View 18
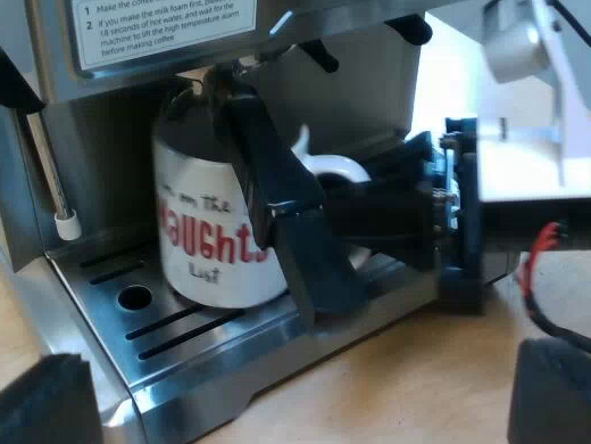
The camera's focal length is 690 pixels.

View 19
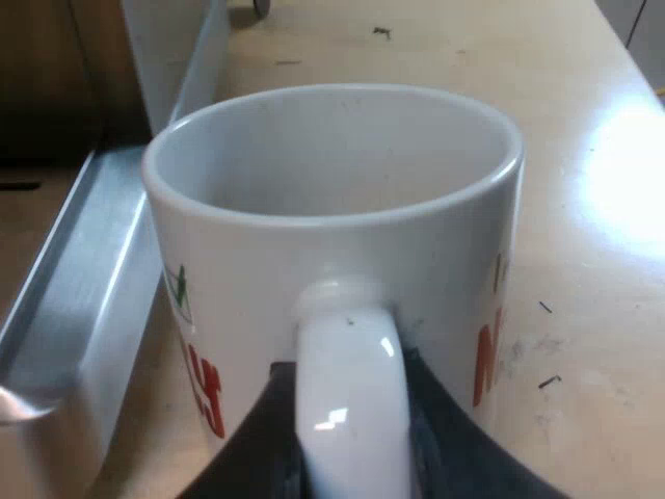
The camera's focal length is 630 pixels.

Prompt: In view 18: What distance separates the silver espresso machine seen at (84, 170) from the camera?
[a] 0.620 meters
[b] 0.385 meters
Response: [b]

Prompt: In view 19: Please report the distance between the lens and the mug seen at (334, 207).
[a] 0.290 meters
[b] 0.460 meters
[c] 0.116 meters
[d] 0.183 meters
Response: [d]

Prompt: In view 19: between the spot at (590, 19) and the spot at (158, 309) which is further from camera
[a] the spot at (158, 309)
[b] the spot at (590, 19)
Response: [b]

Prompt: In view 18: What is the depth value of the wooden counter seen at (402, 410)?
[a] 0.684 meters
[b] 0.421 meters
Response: [b]

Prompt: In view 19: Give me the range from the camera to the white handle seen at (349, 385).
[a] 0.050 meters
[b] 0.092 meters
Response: [b]

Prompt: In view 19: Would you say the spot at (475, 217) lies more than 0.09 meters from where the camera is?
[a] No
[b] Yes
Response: [b]

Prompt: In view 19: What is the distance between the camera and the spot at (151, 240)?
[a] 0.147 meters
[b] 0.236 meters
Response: [b]

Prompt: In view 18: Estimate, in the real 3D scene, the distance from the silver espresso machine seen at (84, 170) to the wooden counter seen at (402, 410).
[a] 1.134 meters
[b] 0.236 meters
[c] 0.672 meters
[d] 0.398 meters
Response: [b]

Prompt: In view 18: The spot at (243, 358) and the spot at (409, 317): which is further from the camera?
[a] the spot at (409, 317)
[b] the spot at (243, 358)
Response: [a]

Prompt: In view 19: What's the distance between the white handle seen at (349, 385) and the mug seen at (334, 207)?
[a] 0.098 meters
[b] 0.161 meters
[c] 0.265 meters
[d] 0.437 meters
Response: [a]

